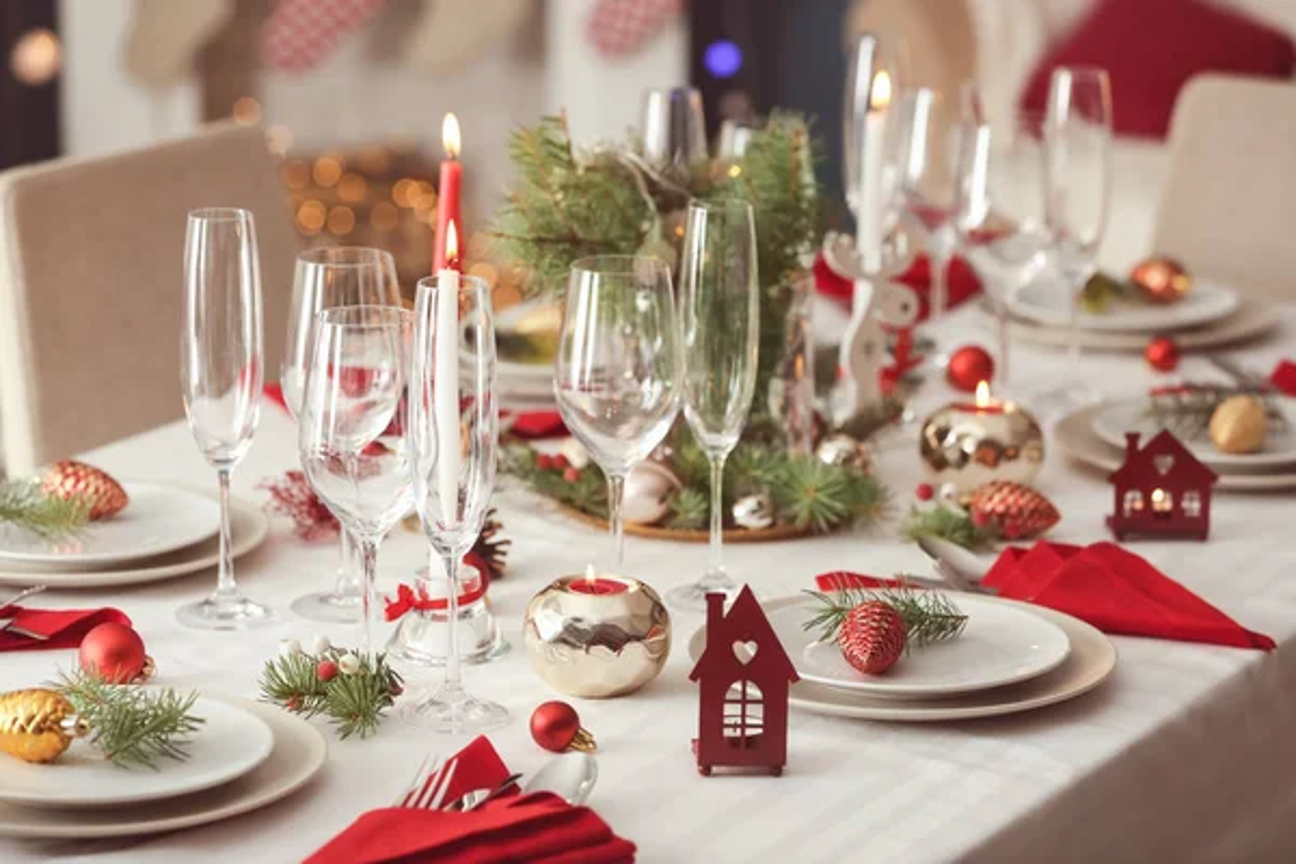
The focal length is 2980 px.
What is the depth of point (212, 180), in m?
2.566
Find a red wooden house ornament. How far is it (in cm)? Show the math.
Position in the image: (741, 690)
Edges: (744, 586), (744, 767)
Size in the image = 767 - 586 = 181 px
Real size: about 9.6 cm
Distance = focal length * real size / size in the image = 2980 * 9.6 / 181 = 158.1 cm
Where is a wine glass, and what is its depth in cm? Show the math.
Position in the image: (454, 461)
Edges: (454, 275), (454, 729)
Size in the image = 729 - 275 = 454 px
Real size: about 24.0 cm
Distance = focal length * real size / size in the image = 2980 * 24.0 / 454 = 157.5 cm
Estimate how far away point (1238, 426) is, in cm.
211.8
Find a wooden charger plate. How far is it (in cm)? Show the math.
Position in the image: (694, 534)
Edges: (558, 508), (813, 532)
Size in the image = sqrt((813 - 558)^2 + (532 - 508)^2) = 256 px
Real size: about 17.0 cm
Distance = focal length * real size / size in the image = 2980 * 17.0 / 256 = 197.9 cm
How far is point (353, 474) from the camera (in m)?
1.634
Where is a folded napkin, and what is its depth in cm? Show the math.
Position in the image: (1100, 592)
Edges: (815, 579), (1273, 640)
Size in the image = sqrt((1273 - 815)^2 + (640 - 579)^2) = 462 px
Real size: about 28.0 cm
Distance = focal length * real size / size in the image = 2980 * 28.0 / 462 = 180.6 cm
